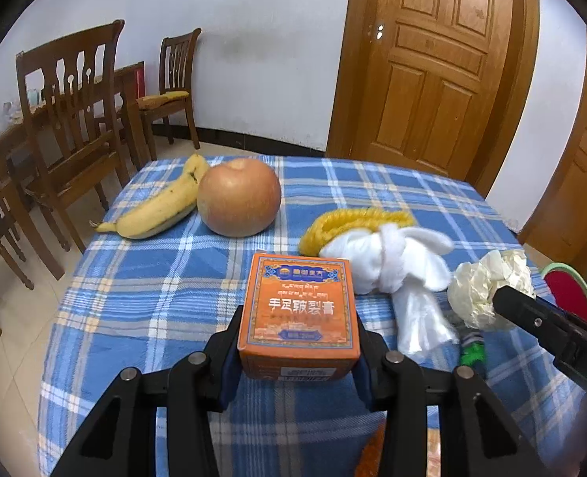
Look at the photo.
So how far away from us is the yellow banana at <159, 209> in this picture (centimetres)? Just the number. 18.9
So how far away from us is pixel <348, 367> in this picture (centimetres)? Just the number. 8.1
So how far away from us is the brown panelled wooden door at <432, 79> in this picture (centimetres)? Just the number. 97.7
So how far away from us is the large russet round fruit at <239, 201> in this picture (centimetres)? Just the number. 17.3
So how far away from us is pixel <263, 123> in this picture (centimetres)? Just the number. 142.0
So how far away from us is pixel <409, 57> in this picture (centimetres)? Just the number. 96.3
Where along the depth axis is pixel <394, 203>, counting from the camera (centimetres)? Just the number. 27.3
